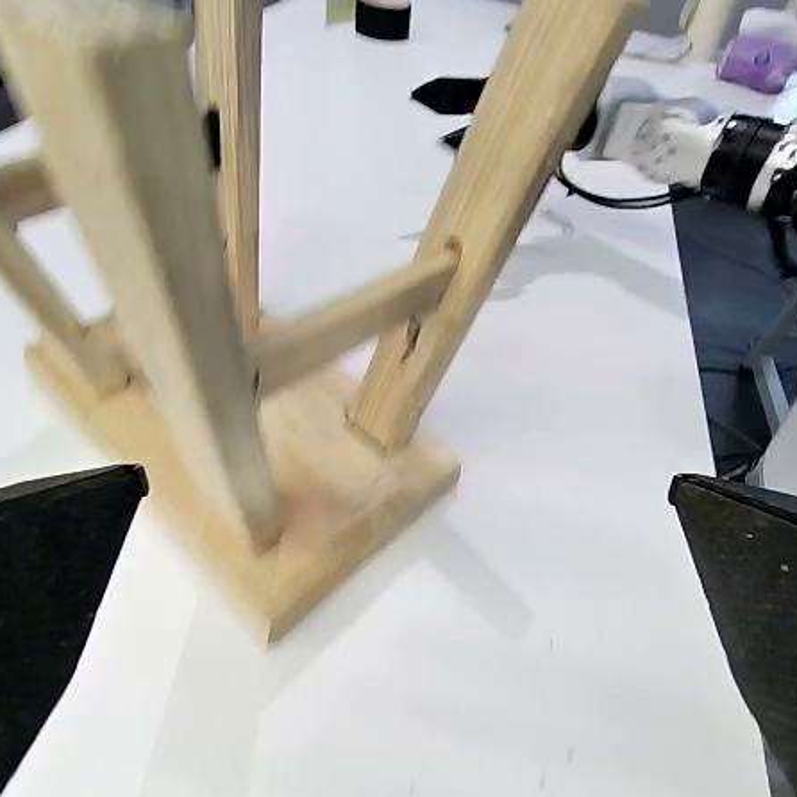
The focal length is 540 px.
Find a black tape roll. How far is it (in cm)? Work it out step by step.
Pixel: (379, 15)
Endpoints: (356, 16), (410, 16)
Size in the image = 410 − 356 = 54 px
Real size ≈ 8.5 cm
Distance from the camera = focal length × real size ÷ size in the image = 540 × 8.5 ÷ 54 = 85.0 cm
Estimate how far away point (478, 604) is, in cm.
27.5
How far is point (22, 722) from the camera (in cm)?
6.7
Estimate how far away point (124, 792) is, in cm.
20.6
